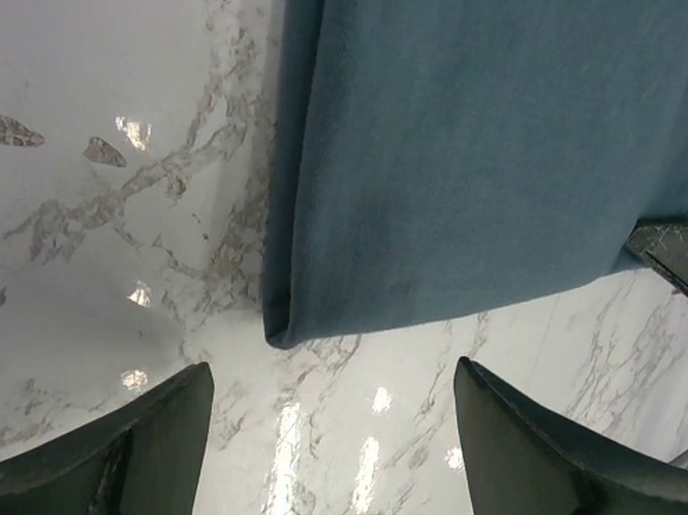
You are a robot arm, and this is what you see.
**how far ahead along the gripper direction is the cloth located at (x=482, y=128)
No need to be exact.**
0.07m

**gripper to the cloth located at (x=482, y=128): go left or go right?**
Right

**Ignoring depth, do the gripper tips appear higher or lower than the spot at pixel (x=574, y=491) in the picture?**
Higher

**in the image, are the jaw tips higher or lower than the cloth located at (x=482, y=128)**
Lower

